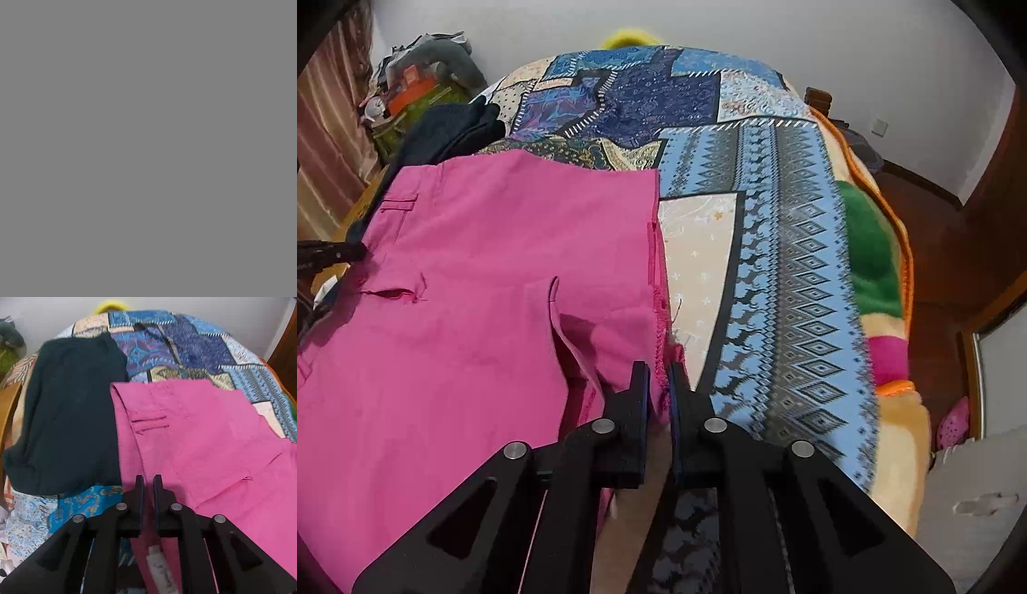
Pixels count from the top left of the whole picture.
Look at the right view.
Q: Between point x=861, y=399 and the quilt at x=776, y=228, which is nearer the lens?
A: point x=861, y=399
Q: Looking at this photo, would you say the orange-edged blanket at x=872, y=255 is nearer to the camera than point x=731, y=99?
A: yep
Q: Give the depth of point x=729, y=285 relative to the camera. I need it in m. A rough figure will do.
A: 0.18 metres
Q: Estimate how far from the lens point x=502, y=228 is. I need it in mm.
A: 205 millimetres
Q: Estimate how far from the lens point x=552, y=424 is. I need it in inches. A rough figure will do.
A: 5 inches
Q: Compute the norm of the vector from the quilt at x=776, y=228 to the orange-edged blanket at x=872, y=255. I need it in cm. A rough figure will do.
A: 8 centimetres
